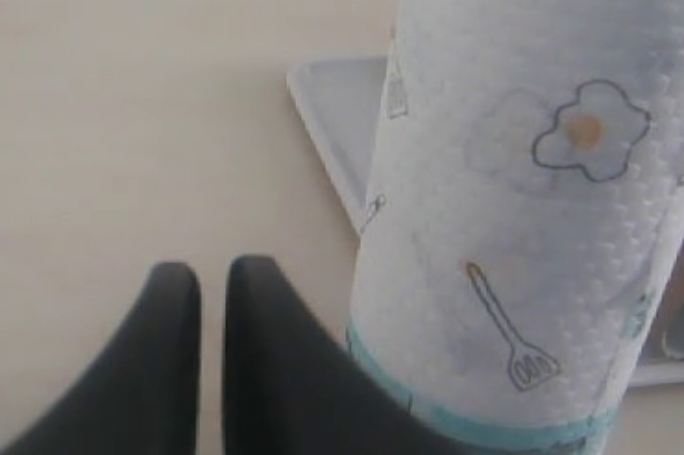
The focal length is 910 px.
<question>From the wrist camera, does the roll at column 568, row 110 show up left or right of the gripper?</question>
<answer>right</answer>
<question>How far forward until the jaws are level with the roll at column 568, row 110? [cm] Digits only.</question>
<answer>8.0</answer>
